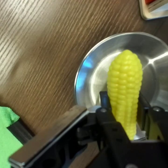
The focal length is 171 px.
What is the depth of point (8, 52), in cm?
21.0
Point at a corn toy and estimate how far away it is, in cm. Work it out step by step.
Location: (125, 77)
Endpoints: (107, 92), (139, 96)
Span in the image = √((139 - 107)² + (96 - 92)²) = 32 px
Real span ≈ 2.9 cm
Depth = focal length · real span / span in the image = 171 · 2.9 / 32 = 15.5 cm
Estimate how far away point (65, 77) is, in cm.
22.6
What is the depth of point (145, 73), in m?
0.238
